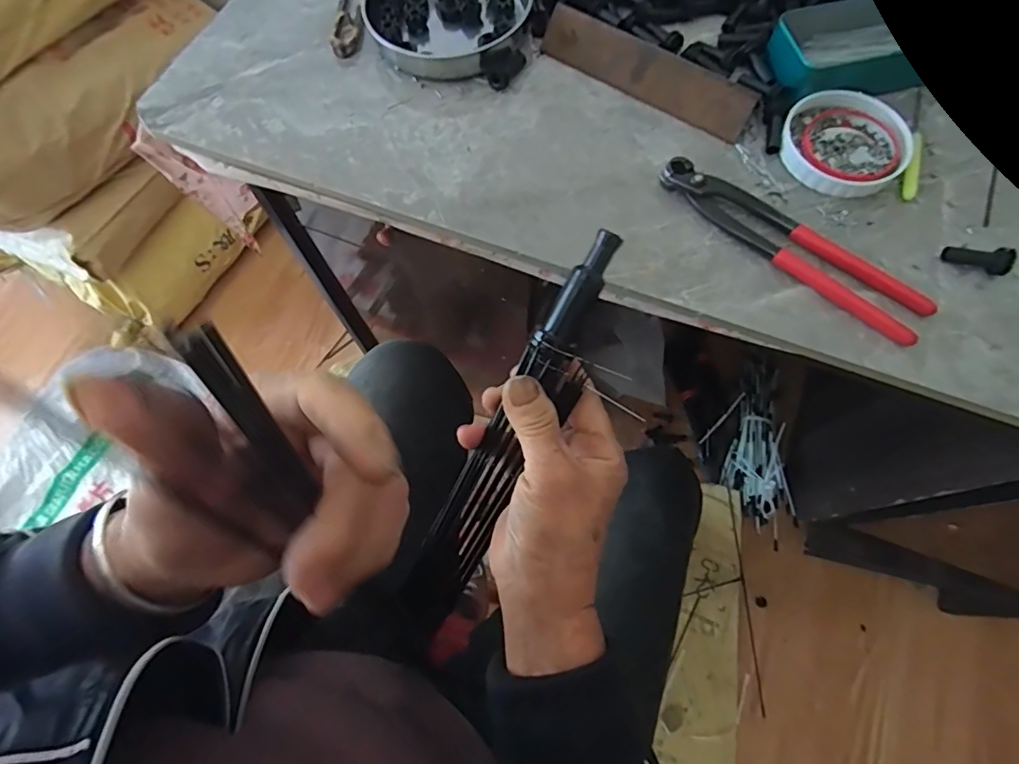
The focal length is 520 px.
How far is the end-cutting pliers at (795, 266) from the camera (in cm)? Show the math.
Edge pixels: (659, 177), (916, 335)
Physical size parallel to the image plane ≈ 21.1 cm
Apparent size = √((916 - 659)² + (335 - 177)²) = 302 px
Distance = focal length × physical size / apparent size = 520 × 21.1 / 302 = 36.3 cm
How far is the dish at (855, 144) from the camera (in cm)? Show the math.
Edge pixels: (780, 144), (913, 144)
Physical size parallel to the image plane ≈ 10.0 cm
Apparent size = 913 - 780 = 133 px
Distance = focal length × physical size / apparent size = 520 × 10.0 / 133 = 39.1 cm
